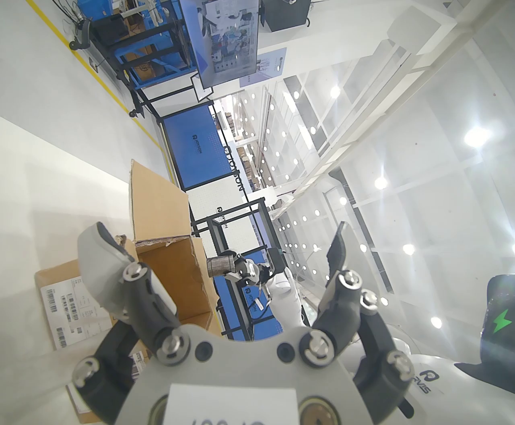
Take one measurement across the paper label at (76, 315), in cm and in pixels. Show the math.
Real size ≈ 8.6 cm
Edge pixels: (65, 280), (85, 339)
Size in pixels = √((85 - 65)² + (339 - 280)²) = 62 px
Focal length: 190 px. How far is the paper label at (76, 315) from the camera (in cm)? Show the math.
Distance from the camera = focal length · real size / size in pixels = 190 · 8.6 / 62 = 26.4 cm
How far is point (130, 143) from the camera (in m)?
2.235
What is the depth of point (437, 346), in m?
3.842
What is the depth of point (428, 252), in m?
3.914
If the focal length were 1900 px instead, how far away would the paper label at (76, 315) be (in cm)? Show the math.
Distance from the camera = focal length · real size / size in pixels = 1900 · 8.6 / 62 = 263.5 cm
